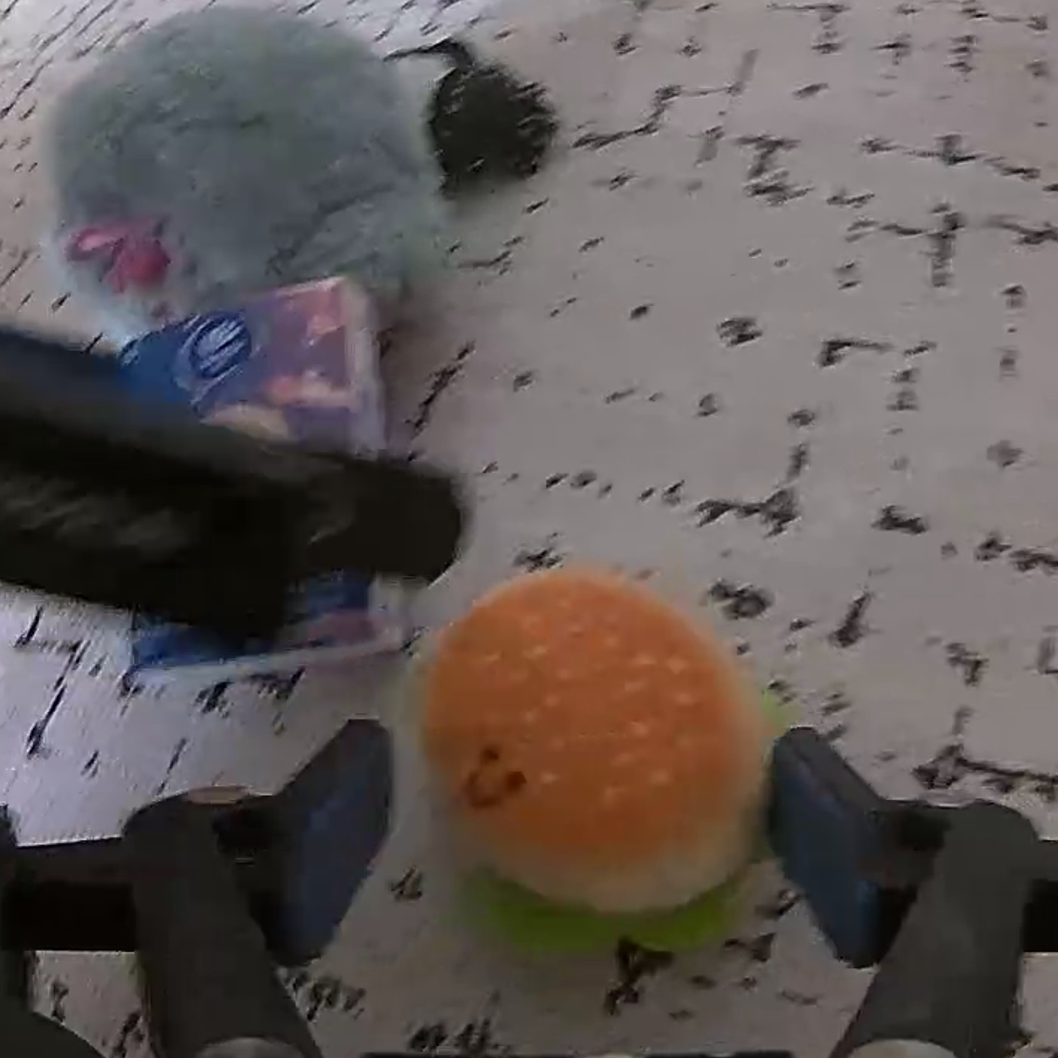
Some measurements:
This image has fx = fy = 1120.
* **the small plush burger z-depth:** 12.2 cm
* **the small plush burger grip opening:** 4.0 cm
